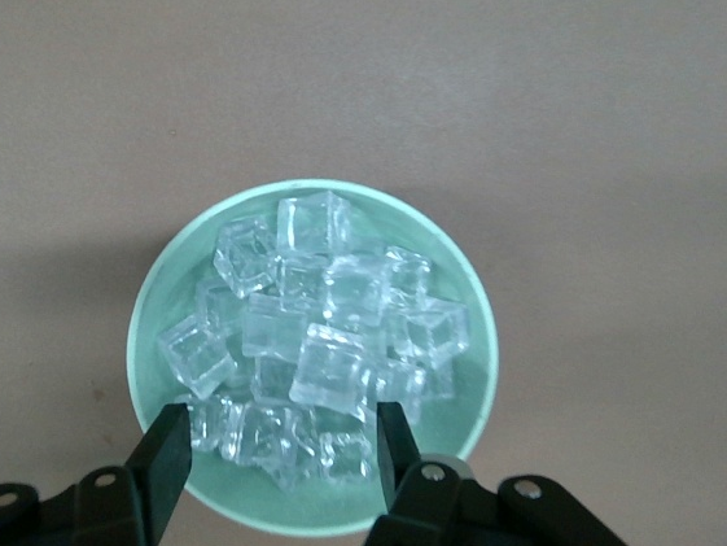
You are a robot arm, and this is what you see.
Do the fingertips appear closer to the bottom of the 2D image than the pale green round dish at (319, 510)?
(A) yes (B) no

B

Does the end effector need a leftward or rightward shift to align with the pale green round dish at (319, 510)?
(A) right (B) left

A

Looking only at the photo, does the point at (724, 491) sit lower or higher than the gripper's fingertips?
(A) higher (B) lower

B

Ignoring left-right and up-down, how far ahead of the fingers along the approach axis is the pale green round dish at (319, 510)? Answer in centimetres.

2.4cm

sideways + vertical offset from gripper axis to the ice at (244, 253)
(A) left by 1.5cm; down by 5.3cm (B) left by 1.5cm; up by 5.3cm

B

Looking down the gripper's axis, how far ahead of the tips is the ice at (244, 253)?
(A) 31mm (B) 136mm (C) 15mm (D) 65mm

A

